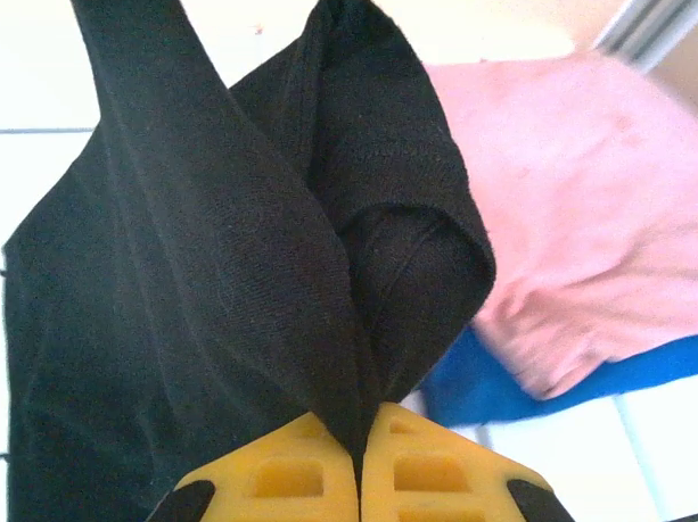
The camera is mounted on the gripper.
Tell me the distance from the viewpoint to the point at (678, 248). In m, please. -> 0.284 m
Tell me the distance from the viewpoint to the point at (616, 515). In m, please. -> 0.259 m
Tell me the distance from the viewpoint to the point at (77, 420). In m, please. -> 0.209 m
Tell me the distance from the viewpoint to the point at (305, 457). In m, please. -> 0.069 m
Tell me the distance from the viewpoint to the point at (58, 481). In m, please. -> 0.204 m
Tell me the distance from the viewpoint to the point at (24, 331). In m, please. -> 0.232 m
